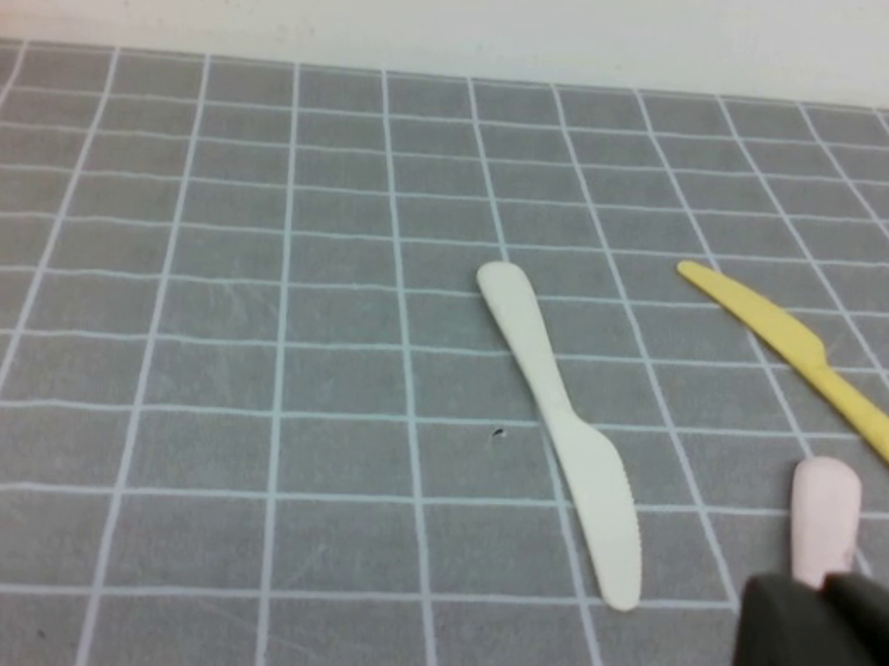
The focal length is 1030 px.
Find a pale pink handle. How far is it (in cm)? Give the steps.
Location: (823, 513)
Edge pixels: (791, 522), (859, 522)
Span in the image = 859 - 791 = 68 px
True span ≈ 2.3 cm
Distance from the camera = focal length * true span / span in the image = 1030 * 2.3 / 68 = 34.8 cm
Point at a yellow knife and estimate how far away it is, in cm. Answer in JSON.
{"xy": [823, 382], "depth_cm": 42.4}
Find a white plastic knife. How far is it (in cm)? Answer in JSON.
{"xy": [567, 428], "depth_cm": 38.4}
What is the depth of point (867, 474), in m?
0.386
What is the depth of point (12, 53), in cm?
56.4
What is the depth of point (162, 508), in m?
0.336
